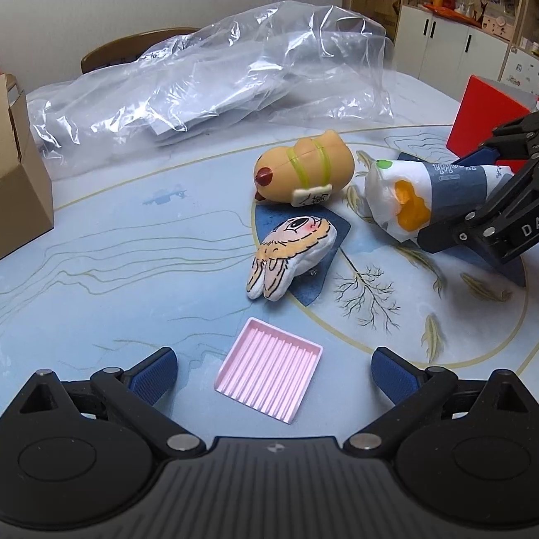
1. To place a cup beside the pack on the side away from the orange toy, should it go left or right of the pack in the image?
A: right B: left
A: right
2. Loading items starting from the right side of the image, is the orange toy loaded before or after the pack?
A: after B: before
A: after
